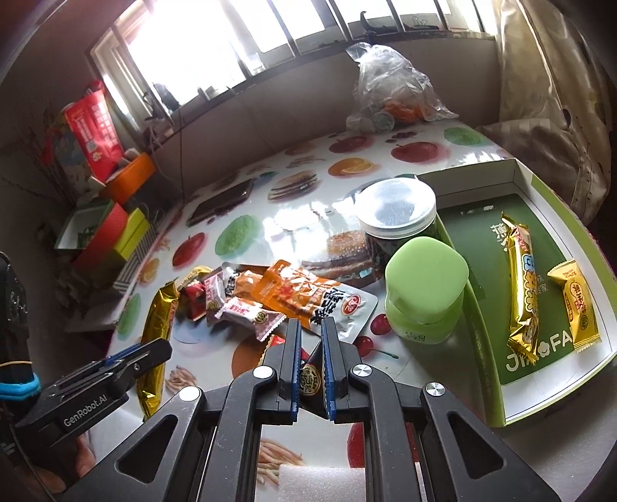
In the real scene, pixel column 388, row 395 and pixel column 254, row 128 are separated by 65 cm, point to point.
In the real scene, pixel column 117, row 172 and pixel column 417, row 127 are separated by 78 cm, point to point.
In the real scene, pixel column 203, row 151 and pixel column 367, row 85 are separated by 48 cm, point to point.
